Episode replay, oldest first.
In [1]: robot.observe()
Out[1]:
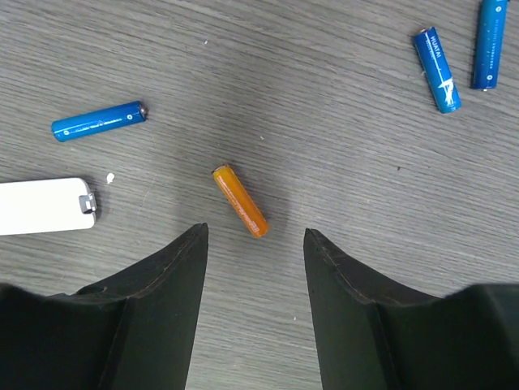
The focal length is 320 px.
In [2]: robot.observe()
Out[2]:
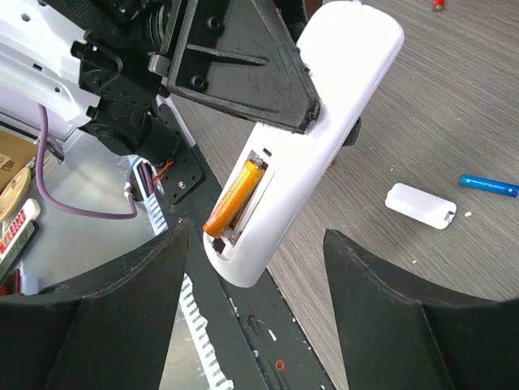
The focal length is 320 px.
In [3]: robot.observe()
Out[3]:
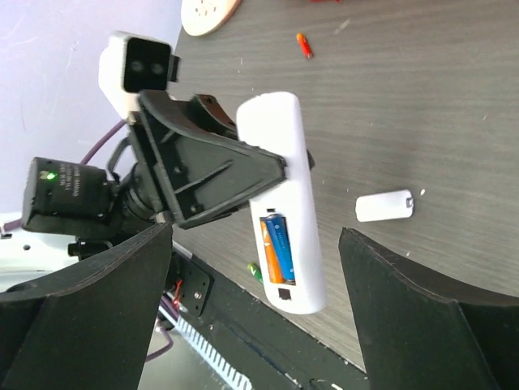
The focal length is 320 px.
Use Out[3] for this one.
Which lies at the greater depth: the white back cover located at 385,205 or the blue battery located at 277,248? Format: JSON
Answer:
{"result": "white back cover"}
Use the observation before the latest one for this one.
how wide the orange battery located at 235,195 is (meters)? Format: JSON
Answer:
{"result_m": 0.012}
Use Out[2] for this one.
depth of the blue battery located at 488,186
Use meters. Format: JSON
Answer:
{"result_m": 0.267}
